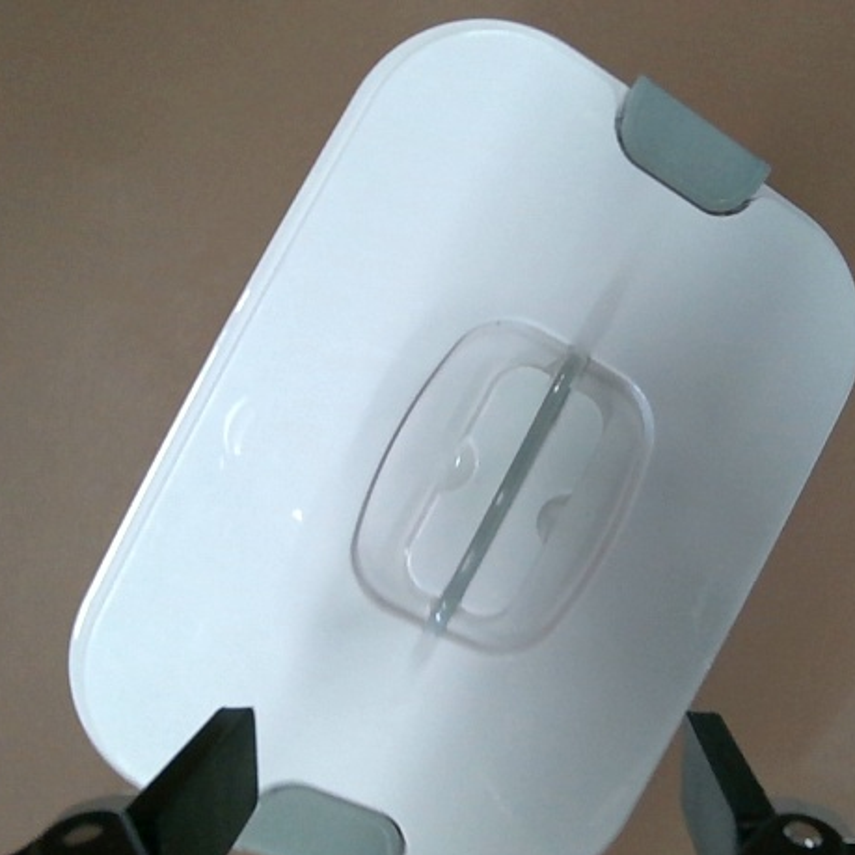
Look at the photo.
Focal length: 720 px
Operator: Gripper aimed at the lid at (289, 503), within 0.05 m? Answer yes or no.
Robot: no
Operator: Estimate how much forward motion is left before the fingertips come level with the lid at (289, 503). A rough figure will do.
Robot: 11 cm
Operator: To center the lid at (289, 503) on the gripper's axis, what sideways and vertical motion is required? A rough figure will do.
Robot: left by 8 cm, then up by 3 cm
